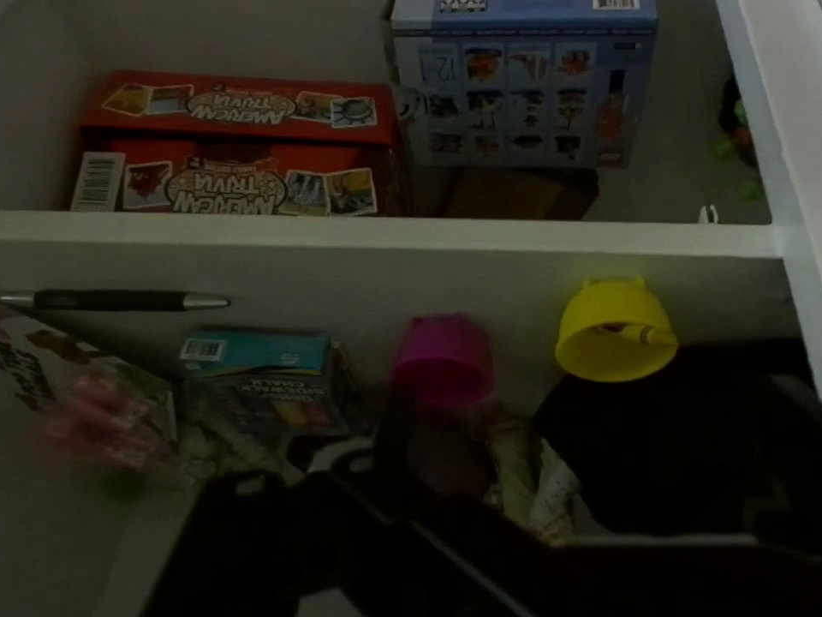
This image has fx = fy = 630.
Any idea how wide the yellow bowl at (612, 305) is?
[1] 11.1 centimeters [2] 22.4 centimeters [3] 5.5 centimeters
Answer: 3
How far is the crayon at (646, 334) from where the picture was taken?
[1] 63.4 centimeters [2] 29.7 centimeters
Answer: 2
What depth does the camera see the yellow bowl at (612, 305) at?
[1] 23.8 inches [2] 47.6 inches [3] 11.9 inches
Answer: 3
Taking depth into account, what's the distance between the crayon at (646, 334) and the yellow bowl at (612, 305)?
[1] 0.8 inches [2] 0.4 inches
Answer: 1
